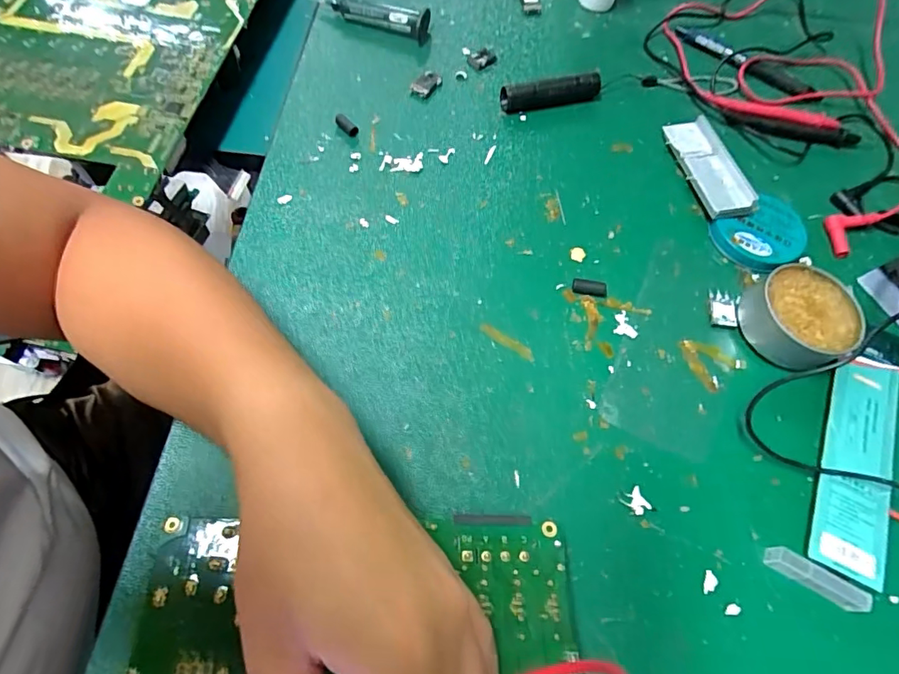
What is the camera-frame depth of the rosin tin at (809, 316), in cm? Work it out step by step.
Edges: (737, 316), (864, 316)
Real size parallel to the image plane ≈ 8.3 cm
Size in pixels = 864 - 737 = 127 px
Focal length ≈ 500 px
Depth = focal length · real size / size in pixels = 500 · 8.3 / 127 = 32.7 cm
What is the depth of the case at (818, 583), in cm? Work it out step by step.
Edges: (764, 550), (872, 609)
Real size parallel to the image plane ≈ 6.5 cm
Size in pixels = √((872 - 764)² + (609 - 550)²) = 123 px
Depth = focal length · real size / size in pixels = 500 · 6.5 / 123 = 26.4 cm
